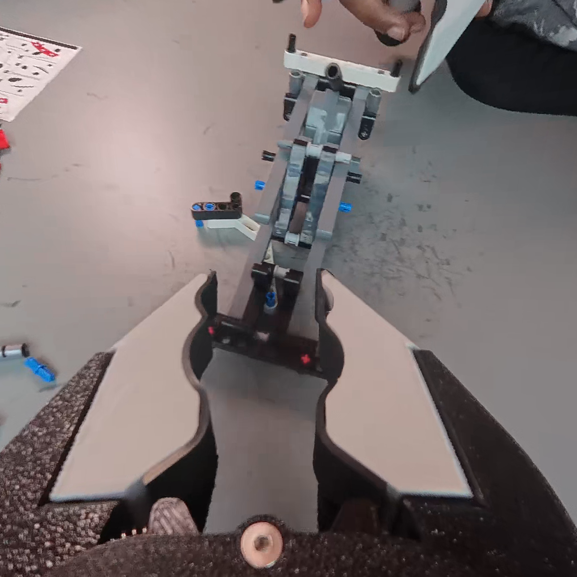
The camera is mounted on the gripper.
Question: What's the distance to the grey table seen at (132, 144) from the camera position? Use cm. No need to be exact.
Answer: 27 centimeters

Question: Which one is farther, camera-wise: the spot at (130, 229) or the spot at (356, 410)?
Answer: The spot at (130, 229)

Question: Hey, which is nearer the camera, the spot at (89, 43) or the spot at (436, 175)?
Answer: The spot at (436, 175)

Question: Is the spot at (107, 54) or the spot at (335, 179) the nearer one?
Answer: The spot at (335, 179)

